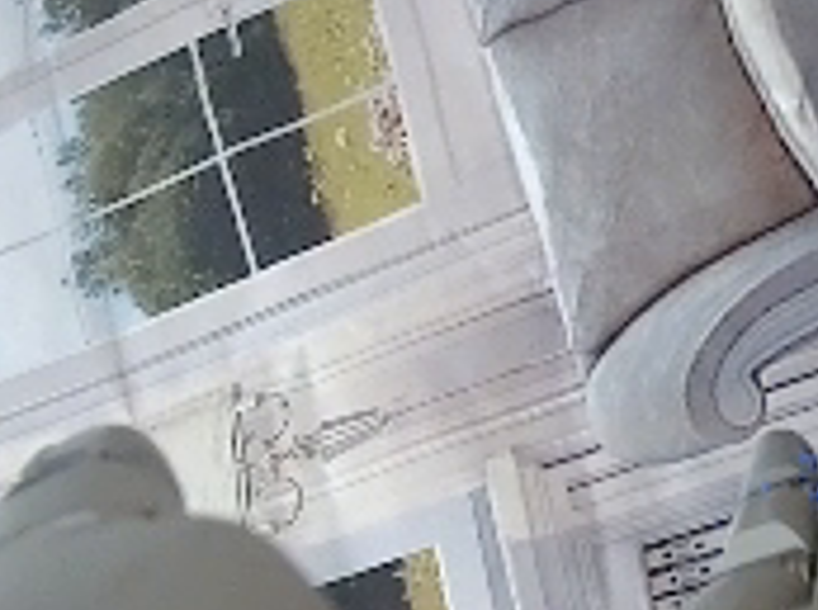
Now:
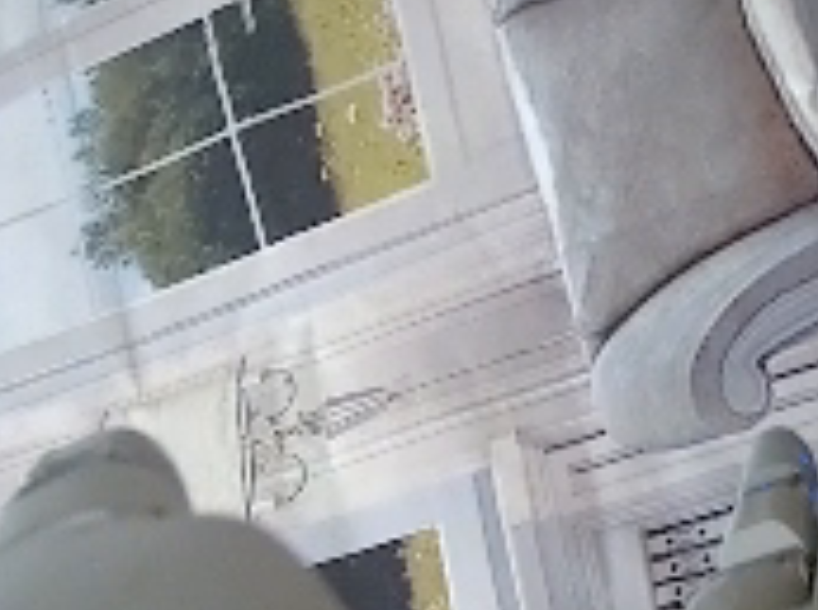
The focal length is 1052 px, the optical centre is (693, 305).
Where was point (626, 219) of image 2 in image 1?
[617, 236]
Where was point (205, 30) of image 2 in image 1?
[191, 57]
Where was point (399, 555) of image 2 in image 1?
[397, 576]
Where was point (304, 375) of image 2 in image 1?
[299, 399]
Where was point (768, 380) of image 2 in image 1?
[762, 392]
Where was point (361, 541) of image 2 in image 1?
[359, 563]
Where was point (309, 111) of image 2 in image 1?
[299, 135]
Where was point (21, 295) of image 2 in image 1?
[11, 326]
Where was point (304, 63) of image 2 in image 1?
[293, 88]
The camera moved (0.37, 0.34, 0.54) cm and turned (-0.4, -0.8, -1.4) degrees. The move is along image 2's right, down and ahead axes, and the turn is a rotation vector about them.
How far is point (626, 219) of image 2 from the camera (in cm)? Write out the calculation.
Same point in image 1: (617, 236)
Lens distortion: small
With the camera's turn undone = (617, 236) rotated by (0.4, 0.8, 1.4) degrees = (634, 227)
Parallax in x = 634 - 626 = 8 px, too small to triangulate
Estimated depth ≈ 62.1 cm
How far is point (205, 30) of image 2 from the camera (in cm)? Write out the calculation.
Same point in image 1: (191, 57)
Lens distortion: small, but non-square pixels can throw off triangulation
Estimated depth ≈ 70.2 cm
